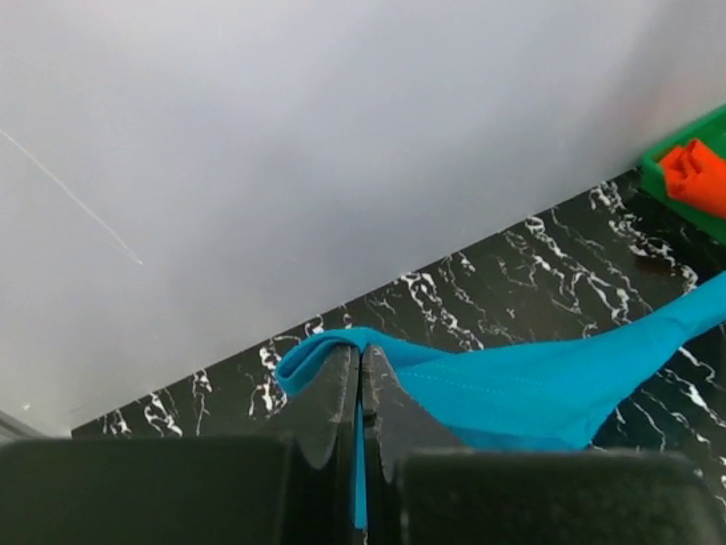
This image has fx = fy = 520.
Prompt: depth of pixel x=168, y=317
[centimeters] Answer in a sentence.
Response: In this image, the depth of pixel x=168, y=317 is roughly 60.5 cm.

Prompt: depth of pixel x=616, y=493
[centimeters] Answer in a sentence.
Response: In this image, the depth of pixel x=616, y=493 is roughly 3.1 cm.

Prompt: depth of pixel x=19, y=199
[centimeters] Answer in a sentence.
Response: In this image, the depth of pixel x=19, y=199 is roughly 42.2 cm.

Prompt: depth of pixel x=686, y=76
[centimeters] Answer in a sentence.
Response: In this image, the depth of pixel x=686, y=76 is roughly 75.0 cm.

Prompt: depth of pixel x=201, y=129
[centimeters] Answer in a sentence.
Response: In this image, the depth of pixel x=201, y=129 is roughly 45.6 cm.

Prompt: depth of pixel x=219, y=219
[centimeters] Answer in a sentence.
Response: In this image, the depth of pixel x=219, y=219 is roughly 53.5 cm.

